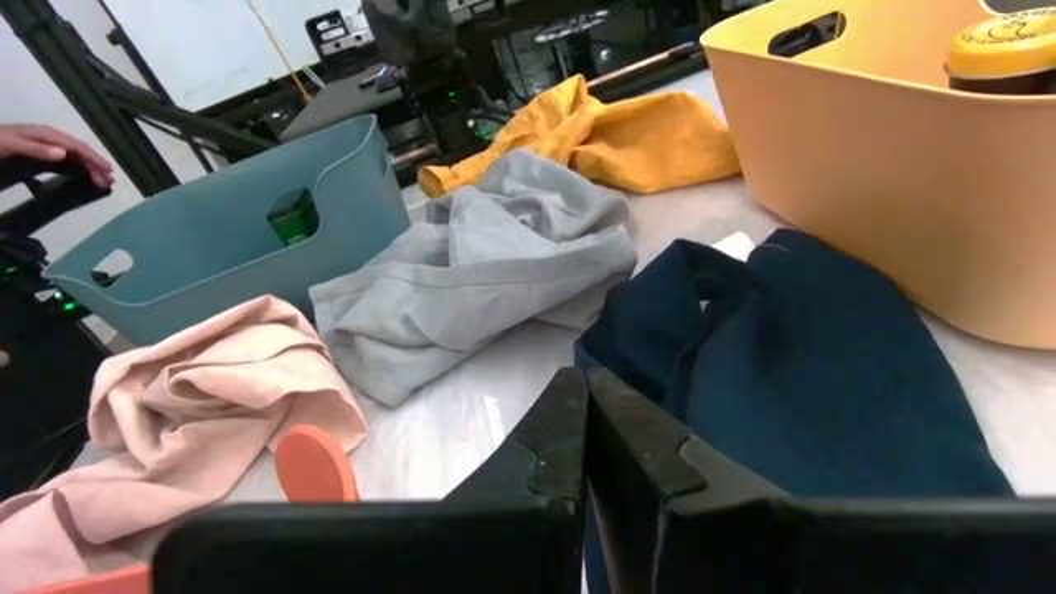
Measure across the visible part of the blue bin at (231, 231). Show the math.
Actual size ~ 25.8 cm
Opposite edges: (93, 312), (400, 190)
Size in the image = sqrt((400 - 93)**2 + (312 - 190)**2) = 330 px
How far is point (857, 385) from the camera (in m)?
0.227
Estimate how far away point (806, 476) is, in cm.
18.6
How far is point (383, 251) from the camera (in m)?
0.412
